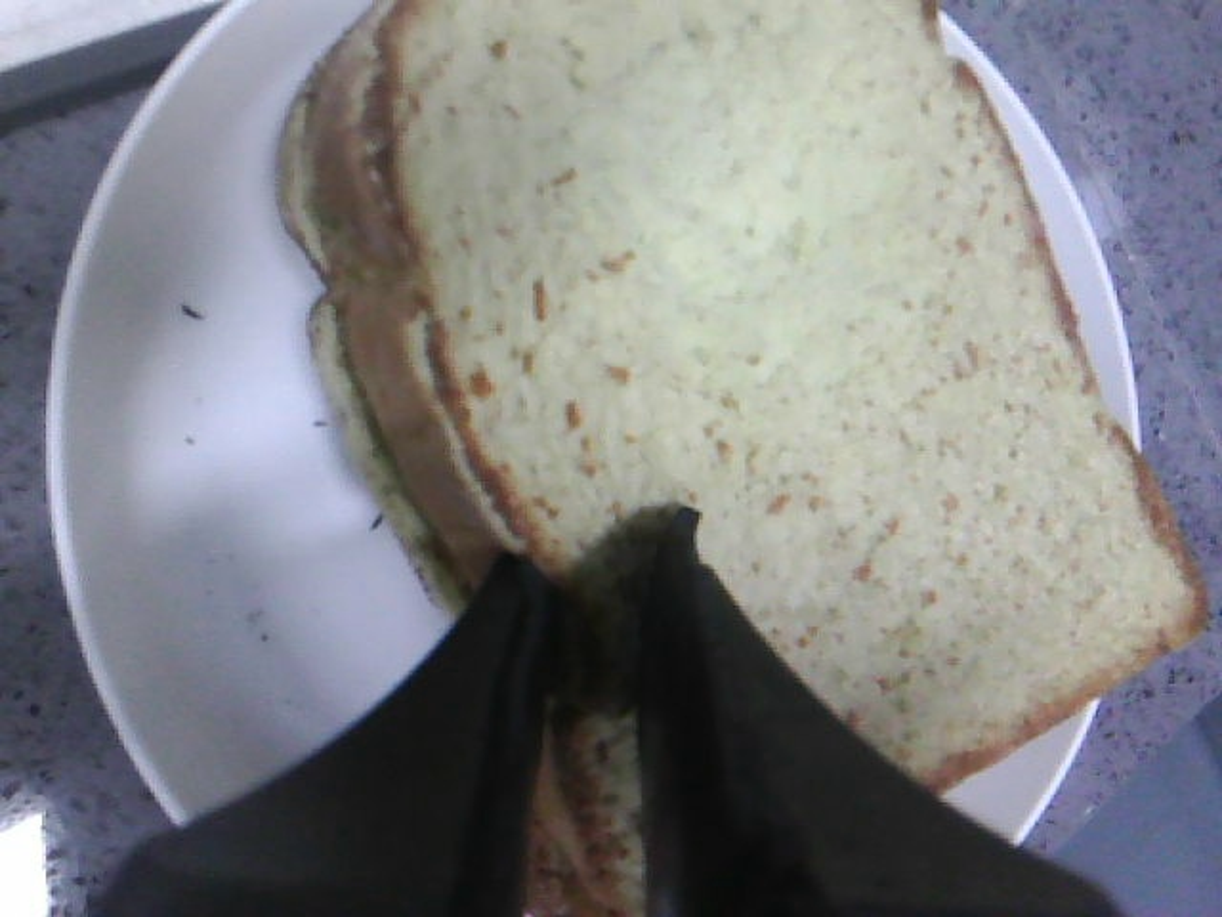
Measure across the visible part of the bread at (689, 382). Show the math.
Physical size ≈ 10.8 cm
Edge pixels: (396, 513), (1039, 228)
Size in pixels = √((1039 − 396)² + (513 − 228)²) = 703 px
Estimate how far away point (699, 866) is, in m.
0.081
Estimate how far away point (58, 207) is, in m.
0.139
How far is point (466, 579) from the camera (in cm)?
12.9
